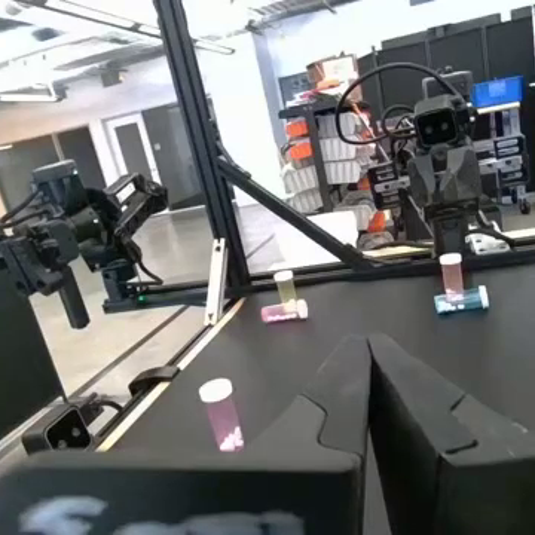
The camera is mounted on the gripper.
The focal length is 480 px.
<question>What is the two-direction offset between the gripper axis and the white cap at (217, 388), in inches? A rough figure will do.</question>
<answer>Left 4 in, then down 7 in.</answer>
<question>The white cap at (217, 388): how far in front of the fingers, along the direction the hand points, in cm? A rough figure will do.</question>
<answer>24 cm.</answer>
